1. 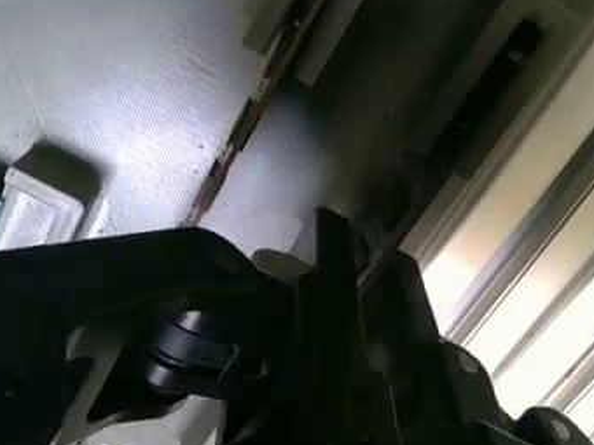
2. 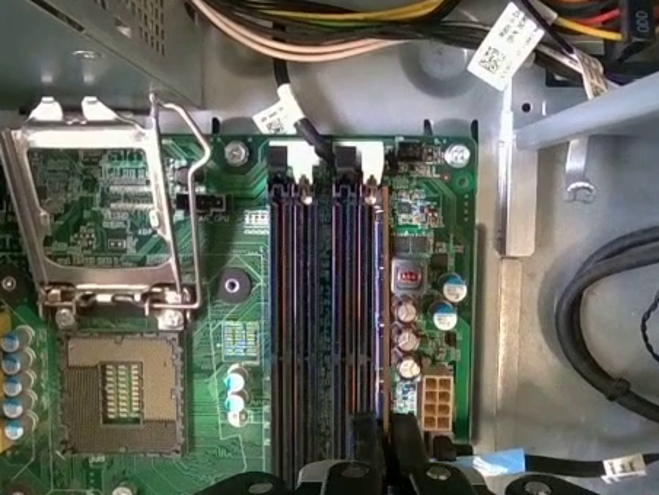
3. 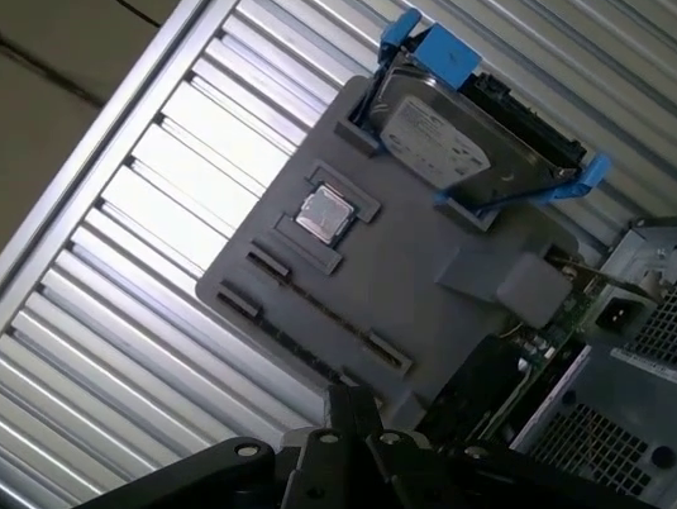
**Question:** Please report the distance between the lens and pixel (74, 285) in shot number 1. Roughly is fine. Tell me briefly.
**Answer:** Somewhere near 4 inches.

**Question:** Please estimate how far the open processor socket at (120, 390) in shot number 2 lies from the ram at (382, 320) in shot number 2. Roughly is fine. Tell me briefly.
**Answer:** Looks like 4 inches.

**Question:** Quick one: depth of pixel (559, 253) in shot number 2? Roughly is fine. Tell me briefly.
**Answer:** About 8 inches.

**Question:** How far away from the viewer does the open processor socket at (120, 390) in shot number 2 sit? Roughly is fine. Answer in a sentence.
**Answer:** It's roughly 8 inches from the lens.

